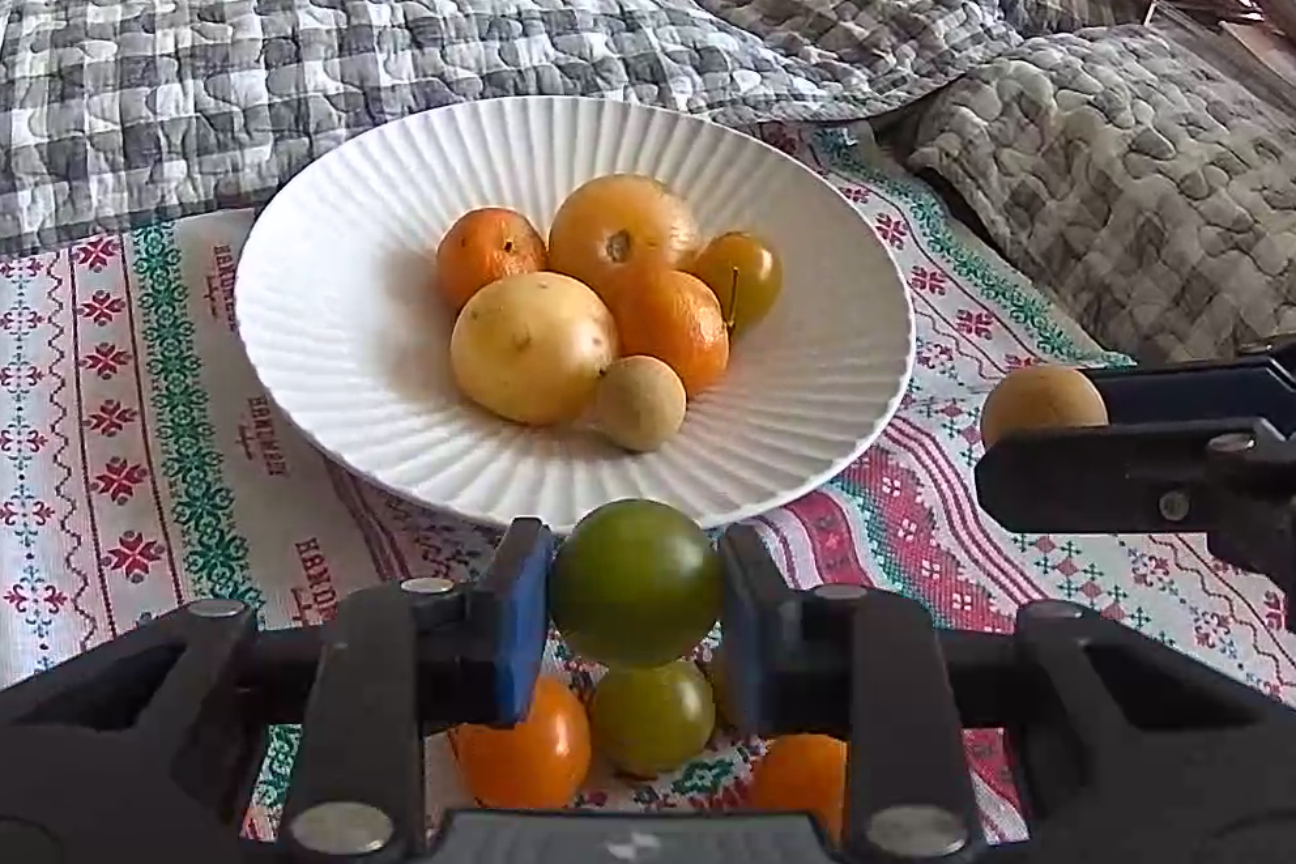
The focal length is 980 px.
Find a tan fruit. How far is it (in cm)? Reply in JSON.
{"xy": [533, 344], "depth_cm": 27.5}
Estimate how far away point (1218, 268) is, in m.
0.35
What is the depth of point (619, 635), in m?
0.14
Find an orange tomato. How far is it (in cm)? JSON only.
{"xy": [533, 764], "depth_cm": 20.1}
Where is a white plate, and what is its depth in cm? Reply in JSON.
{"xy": [345, 327], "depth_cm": 29.2}
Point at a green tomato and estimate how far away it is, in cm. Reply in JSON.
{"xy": [635, 574], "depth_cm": 14.1}
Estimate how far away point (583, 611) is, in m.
0.14
